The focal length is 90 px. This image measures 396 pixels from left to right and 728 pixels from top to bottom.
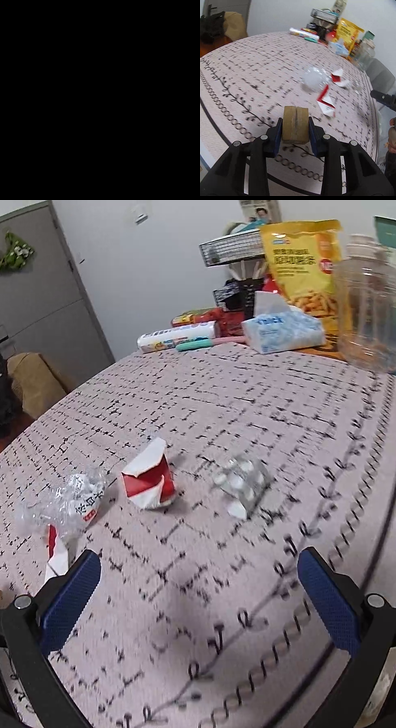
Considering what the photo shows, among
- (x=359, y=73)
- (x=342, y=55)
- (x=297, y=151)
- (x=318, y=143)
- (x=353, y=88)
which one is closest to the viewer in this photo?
(x=318, y=143)

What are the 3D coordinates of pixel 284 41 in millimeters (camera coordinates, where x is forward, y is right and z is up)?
(391, -65, 279)

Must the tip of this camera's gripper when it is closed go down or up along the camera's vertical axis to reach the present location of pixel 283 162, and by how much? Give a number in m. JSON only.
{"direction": "down", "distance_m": 0.058}

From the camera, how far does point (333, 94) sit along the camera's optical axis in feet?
0.755

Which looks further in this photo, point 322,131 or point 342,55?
point 342,55

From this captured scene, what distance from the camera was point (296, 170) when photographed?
102mm

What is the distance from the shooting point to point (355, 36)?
1.658ft

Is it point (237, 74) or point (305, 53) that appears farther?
point (305, 53)

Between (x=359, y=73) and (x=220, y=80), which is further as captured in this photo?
(x=359, y=73)

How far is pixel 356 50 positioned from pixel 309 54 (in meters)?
0.662

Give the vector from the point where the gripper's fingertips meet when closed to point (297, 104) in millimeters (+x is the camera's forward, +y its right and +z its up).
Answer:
(46, 4, 20)

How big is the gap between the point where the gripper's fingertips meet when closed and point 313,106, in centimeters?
6.8

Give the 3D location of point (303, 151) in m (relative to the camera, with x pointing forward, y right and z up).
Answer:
(0.125, 0.008, -0.081)

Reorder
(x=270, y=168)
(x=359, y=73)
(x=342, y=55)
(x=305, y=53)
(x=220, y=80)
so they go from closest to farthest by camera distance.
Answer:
(x=270, y=168) → (x=220, y=80) → (x=305, y=53) → (x=359, y=73) → (x=342, y=55)

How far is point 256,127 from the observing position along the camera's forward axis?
0.126 meters

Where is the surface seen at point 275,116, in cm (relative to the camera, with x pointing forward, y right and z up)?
(14.8, -3.7, -3.1)

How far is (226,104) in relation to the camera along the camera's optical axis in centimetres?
12.9

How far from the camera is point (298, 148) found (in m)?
0.125

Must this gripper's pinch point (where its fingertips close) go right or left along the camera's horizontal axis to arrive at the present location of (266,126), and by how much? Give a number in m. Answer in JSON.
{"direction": "left", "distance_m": 0.043}

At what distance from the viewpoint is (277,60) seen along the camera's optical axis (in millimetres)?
259

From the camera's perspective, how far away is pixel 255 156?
0.050m

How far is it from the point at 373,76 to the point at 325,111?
0.887m

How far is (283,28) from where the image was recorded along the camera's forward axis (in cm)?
98.5

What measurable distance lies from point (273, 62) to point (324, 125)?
0.679 feet

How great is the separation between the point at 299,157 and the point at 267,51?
309 millimetres

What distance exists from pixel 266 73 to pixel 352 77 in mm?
357

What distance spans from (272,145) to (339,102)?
20.1 centimetres
